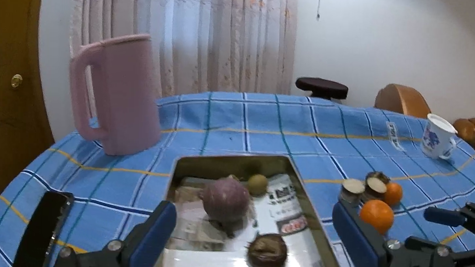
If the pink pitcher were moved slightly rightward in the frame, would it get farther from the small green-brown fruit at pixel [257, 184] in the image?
no
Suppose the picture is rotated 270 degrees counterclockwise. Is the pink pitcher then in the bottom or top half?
top
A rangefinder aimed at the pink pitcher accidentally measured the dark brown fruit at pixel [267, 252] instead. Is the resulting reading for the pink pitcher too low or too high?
too low
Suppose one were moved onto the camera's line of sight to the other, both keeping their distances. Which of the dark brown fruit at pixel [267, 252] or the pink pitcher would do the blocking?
the dark brown fruit
